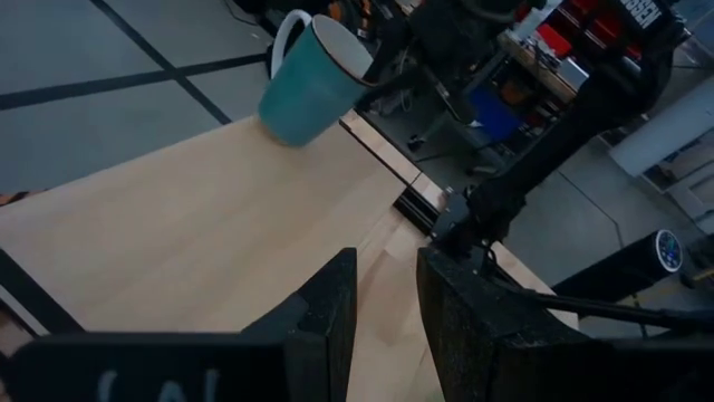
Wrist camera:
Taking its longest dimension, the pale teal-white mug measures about 14 centimeters.
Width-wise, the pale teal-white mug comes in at 10 centimeters.
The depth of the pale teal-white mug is 37 centimeters.
